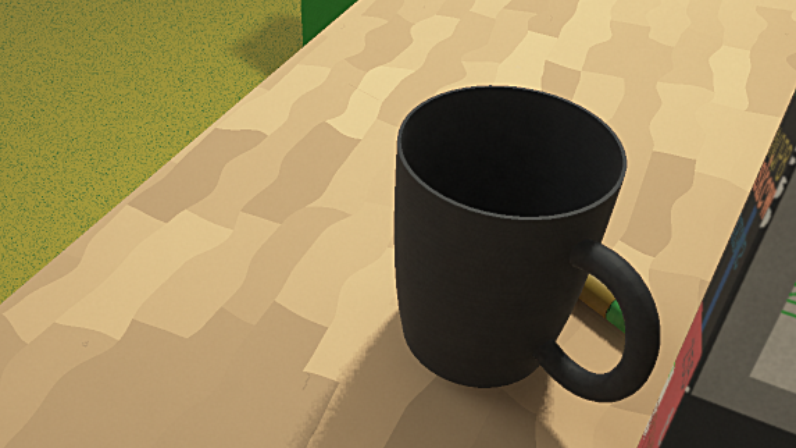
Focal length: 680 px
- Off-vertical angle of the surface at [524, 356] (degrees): 7
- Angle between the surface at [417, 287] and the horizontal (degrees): 87
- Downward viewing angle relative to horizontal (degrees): 42
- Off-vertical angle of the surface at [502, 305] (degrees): 2
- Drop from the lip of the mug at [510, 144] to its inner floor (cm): 9.1
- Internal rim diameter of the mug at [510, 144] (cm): 7.3
